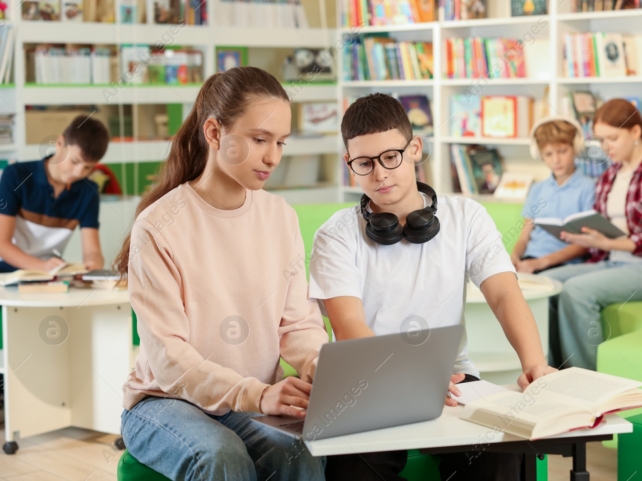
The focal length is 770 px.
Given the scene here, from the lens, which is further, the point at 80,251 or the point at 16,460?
the point at 80,251

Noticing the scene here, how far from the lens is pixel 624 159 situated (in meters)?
3.70

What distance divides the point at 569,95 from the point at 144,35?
2658mm

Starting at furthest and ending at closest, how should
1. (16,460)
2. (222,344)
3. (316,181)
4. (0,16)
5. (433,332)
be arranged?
(316,181)
(0,16)
(16,460)
(222,344)
(433,332)

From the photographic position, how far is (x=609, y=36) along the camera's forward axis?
14.4ft

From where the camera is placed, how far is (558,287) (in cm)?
305

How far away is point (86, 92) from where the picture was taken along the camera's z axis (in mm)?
4796

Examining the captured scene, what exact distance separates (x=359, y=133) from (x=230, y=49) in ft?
11.4

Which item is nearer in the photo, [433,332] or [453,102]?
[433,332]

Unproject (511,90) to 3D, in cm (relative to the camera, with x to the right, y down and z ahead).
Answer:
(124, -97, 497)

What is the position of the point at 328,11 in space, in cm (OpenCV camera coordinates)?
(5, -163, 545)

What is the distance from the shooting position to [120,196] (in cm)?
498

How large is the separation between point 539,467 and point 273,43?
3.93m

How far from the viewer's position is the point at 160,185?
1.80 meters

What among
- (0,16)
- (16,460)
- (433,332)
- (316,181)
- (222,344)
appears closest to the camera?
(433,332)

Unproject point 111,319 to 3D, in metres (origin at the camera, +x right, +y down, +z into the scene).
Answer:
(-0.82, 0.31, 2.99)

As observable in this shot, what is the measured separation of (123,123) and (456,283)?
355 centimetres

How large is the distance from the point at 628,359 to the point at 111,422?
6.42 feet

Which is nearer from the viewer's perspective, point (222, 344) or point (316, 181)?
point (222, 344)

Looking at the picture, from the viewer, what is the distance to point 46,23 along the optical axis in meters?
4.63

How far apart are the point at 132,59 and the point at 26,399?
257 cm

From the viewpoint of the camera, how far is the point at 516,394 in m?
1.43

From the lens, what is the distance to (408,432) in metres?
1.32
